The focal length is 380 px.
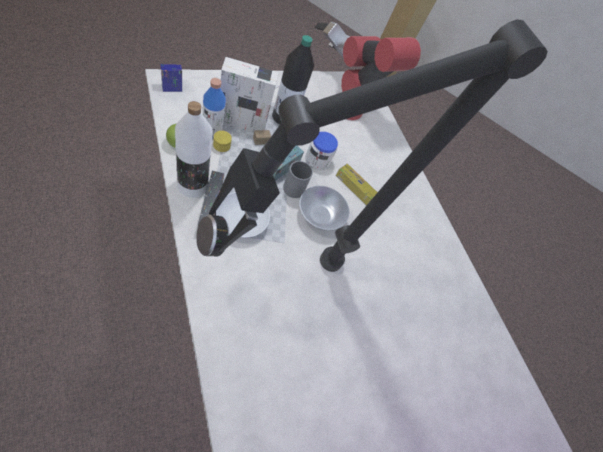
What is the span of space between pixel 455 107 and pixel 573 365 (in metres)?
2.207

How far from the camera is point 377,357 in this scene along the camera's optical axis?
997 mm

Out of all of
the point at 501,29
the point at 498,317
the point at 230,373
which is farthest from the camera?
the point at 498,317

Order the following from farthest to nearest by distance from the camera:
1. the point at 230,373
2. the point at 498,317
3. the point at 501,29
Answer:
the point at 498,317 > the point at 230,373 > the point at 501,29

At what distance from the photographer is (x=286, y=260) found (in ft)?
3.511

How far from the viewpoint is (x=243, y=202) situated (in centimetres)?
64.5

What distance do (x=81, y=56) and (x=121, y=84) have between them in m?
0.323

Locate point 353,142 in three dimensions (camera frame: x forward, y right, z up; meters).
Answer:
(1.378, 0.189, 0.308)

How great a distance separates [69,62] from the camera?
7.415ft

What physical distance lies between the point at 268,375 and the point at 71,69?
225.3cm

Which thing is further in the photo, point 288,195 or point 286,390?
point 288,195

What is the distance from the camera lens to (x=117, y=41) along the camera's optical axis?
244.7cm

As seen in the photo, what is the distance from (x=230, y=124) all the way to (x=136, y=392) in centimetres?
112.2

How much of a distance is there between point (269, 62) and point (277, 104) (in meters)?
1.658

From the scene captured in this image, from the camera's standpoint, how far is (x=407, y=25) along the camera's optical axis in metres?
2.124

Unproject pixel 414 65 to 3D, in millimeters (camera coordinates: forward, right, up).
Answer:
(1162, 348, 494)

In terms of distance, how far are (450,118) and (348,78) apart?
0.789m

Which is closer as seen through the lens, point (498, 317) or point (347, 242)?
point (347, 242)

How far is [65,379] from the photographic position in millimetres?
1473

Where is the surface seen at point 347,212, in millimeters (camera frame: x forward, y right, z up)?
(1153, 142, 40)

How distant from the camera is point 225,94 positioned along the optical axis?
1147mm

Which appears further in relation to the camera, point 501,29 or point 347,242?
point 347,242

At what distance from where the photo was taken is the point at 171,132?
1.108m
